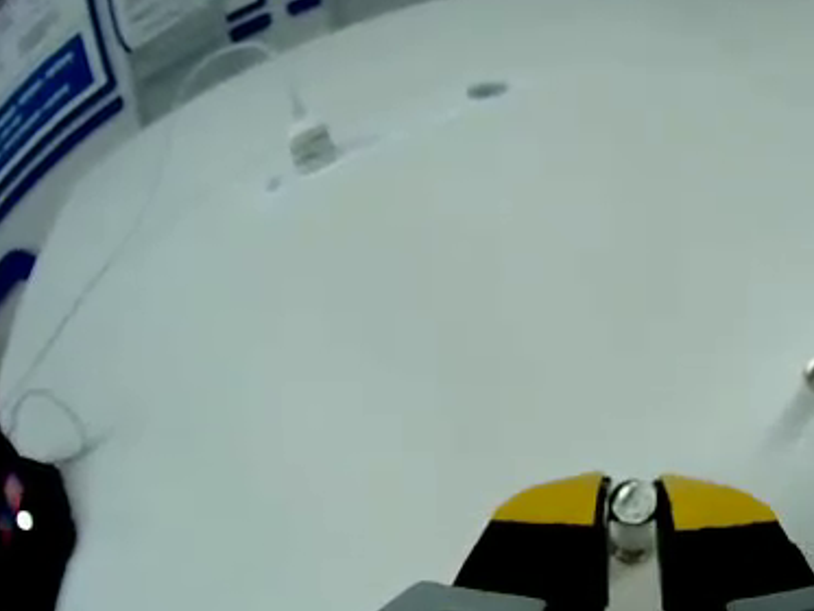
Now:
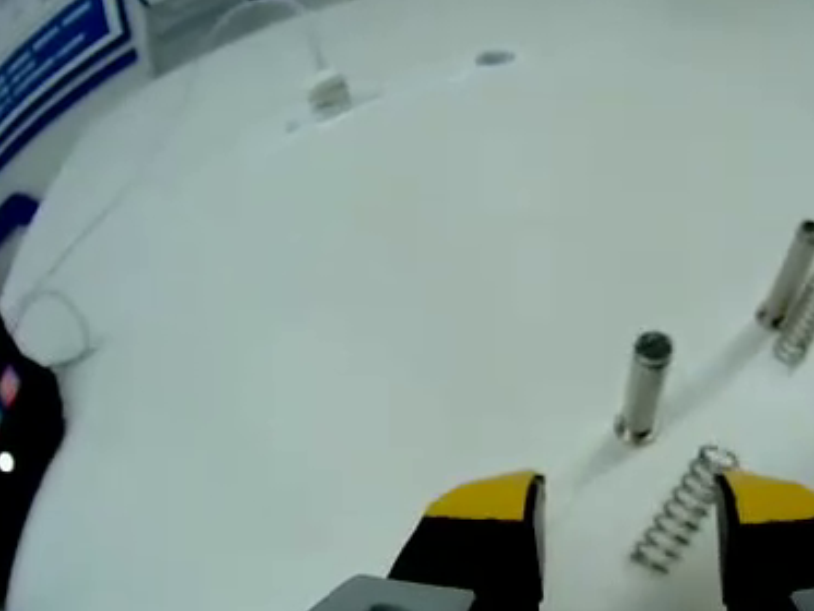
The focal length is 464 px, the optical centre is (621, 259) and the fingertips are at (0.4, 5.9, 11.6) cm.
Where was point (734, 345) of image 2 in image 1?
[786, 411]
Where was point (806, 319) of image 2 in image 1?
out of view
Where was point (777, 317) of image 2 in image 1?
out of view
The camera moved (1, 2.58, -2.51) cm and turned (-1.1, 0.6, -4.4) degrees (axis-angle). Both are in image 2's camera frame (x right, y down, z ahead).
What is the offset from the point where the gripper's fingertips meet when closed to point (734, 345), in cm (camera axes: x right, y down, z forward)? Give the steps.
Match in image 1: (786, 411)
Lens distortion: too large to triangulate
Estimated depth ~ 20.5 cm
Right of the camera = (x - centre x) * depth / focal length = (734 - 621) * 20.5 / 464 = 5.0 cm
Down from the camera = (y - centre y) * depth / focal length = (345 - 259) * 20.5 / 464 = 3.8 cm
Offset = (right, down, depth) - fingertips = (5.0, 3.8, 20.5) - (0.4, 5.9, 11.6) = (4.6, -2.1, 8.9) cm
Between the fingers? no
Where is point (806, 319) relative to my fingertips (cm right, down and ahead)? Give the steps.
Match in image 1: out of view, so can't triangulate
Estimated depth ~ 20.8 cm
Right of the camera ~ 8.8 cm
Down from the camera ~ 2.8 cm
Offset = (right, down, depth) - fingertips = (8.8, 2.8, 20.8) - (0.4, 5.9, 11.6) = (8.4, -3.1, 9.2) cm
Between the fingers? no
